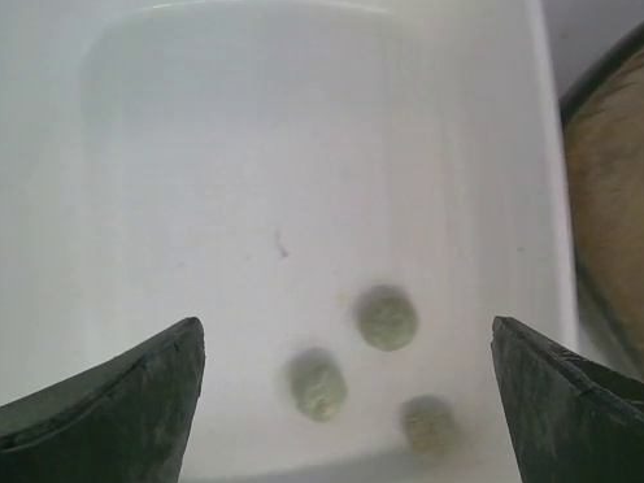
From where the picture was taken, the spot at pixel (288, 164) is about 31.3 cm away.
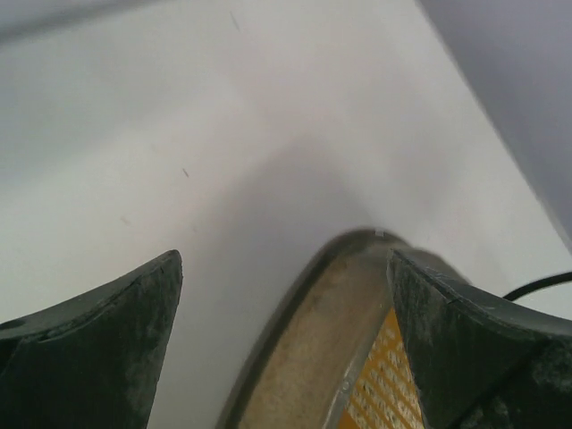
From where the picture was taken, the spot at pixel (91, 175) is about 24.9 cm away.
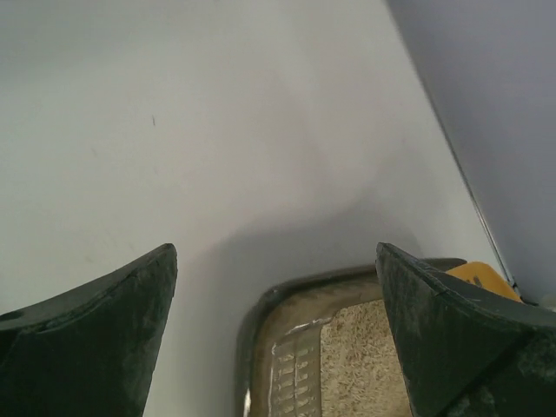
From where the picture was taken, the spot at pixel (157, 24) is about 33.8 cm away.
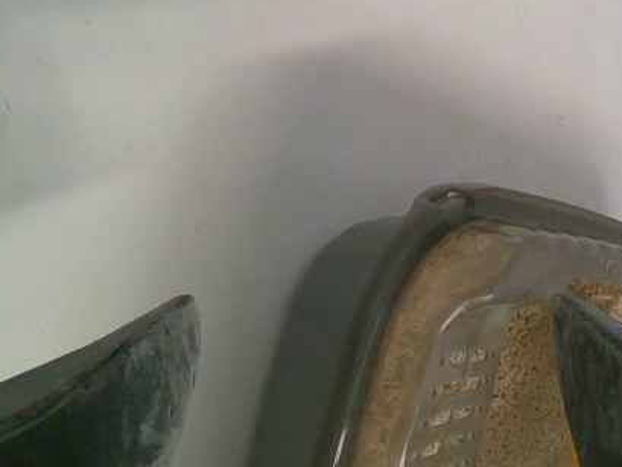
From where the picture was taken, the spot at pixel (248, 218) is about 21.5 cm away.
